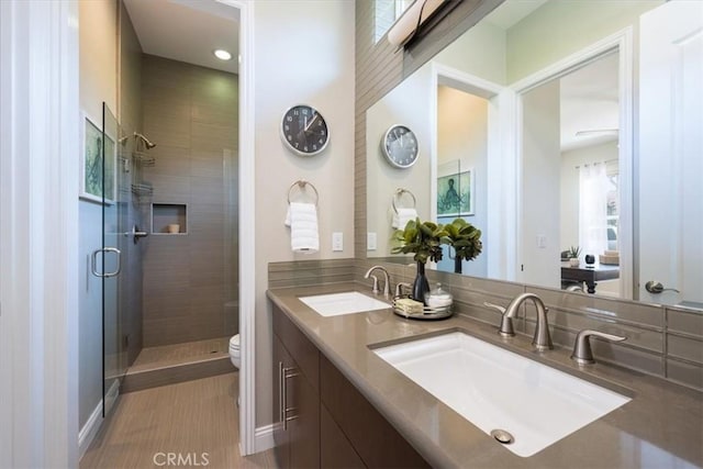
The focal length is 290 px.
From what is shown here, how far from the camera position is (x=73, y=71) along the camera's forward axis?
1013mm

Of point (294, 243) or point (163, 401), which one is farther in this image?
point (163, 401)

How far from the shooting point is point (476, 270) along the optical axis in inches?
43.4

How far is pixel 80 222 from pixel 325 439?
162 centimetres

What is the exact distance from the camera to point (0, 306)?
0.85m

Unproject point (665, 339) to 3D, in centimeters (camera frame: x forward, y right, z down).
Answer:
(64, 68, 23)

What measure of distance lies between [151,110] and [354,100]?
2.14 metres

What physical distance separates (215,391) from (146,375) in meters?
0.55

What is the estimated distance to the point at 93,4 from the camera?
5.37 feet

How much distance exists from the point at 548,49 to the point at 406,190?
0.79 m

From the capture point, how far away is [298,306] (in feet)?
4.20

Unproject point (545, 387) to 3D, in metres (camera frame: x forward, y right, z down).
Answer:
(0.69, 0.46, 0.36)

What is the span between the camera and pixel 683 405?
546 millimetres

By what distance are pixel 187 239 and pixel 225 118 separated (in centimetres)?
132

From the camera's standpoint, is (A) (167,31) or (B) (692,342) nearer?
(B) (692,342)

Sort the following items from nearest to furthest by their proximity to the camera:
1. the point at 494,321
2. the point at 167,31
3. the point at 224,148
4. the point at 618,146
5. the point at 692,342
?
the point at 692,342 < the point at 618,146 < the point at 494,321 < the point at 167,31 < the point at 224,148

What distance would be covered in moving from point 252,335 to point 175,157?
2169 mm

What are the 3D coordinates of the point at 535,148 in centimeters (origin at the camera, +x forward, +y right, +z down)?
(101, 63, -29)

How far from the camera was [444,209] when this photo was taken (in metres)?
1.31

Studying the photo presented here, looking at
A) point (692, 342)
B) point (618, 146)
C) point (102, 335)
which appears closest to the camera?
point (692, 342)

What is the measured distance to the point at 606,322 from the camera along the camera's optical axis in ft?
2.40

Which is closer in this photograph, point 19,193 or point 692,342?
point 692,342

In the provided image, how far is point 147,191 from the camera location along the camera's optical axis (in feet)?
8.99
